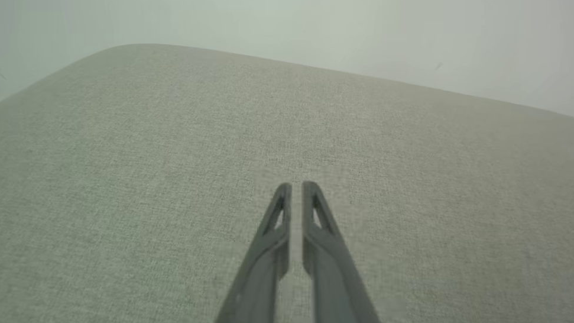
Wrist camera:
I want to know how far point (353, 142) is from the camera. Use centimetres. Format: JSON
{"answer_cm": 27.3}

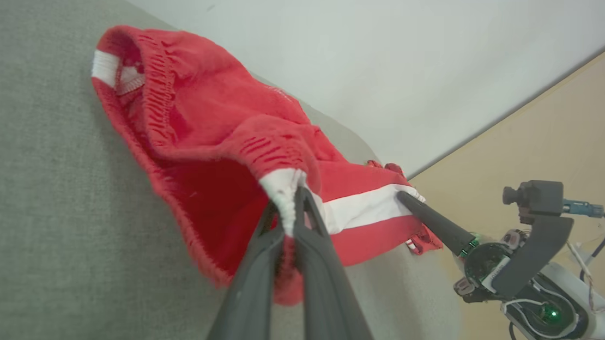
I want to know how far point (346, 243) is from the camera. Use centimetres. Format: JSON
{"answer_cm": 23.6}

